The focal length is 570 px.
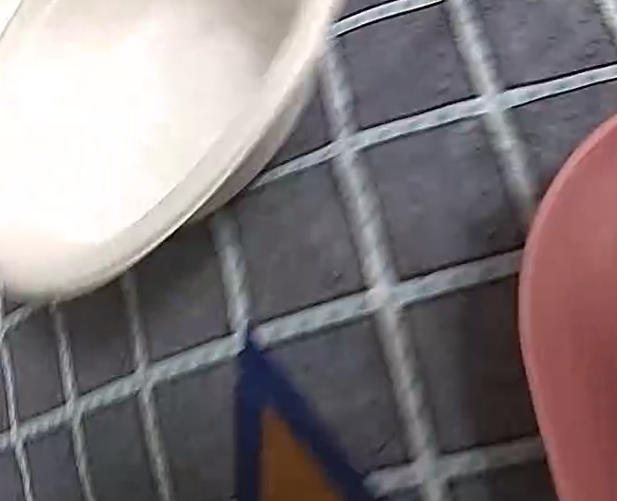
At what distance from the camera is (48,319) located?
0.20 metres

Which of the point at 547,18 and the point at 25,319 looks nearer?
the point at 547,18

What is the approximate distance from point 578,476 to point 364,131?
0.10 m

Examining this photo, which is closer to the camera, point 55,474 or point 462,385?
point 462,385

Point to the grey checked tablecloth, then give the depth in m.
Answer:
(431, 228), 0.139 m

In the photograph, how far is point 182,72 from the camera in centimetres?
19.1

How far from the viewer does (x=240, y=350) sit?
15.5 cm

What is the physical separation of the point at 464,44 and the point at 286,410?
109 millimetres

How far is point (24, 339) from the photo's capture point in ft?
0.67

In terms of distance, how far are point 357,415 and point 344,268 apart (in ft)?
0.12

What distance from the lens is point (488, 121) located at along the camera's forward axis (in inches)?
5.44

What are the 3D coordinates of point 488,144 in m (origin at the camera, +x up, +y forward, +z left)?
(0.028, 0.137, -0.043)

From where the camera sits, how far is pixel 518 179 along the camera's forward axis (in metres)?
0.13

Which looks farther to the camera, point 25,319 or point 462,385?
point 25,319

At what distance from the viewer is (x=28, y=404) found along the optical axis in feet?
0.64

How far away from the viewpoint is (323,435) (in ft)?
0.46

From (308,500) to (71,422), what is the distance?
3.72 inches

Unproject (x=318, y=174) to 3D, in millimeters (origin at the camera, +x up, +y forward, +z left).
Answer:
(21, 156, -2)
